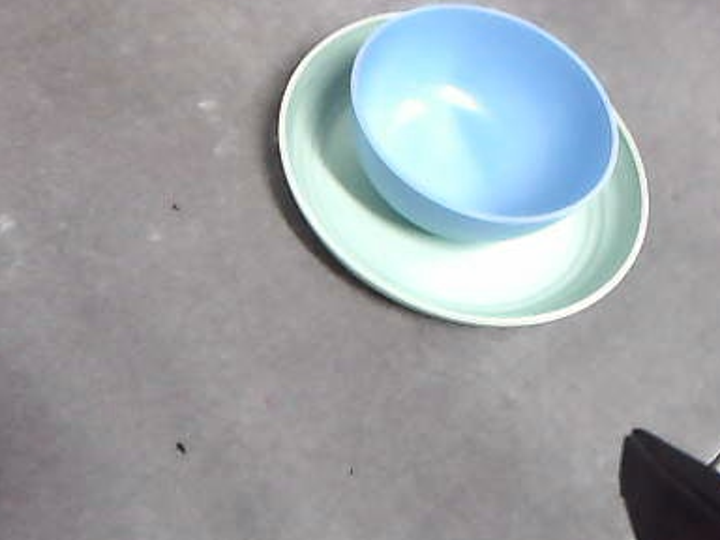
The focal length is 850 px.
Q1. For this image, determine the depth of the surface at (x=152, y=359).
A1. 376 mm

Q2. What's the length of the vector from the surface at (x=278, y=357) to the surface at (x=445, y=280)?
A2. 96 mm

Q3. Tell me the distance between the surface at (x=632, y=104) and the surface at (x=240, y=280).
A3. 280 mm

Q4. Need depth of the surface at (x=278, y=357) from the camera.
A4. 392 mm

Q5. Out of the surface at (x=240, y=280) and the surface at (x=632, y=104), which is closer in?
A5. the surface at (x=240, y=280)

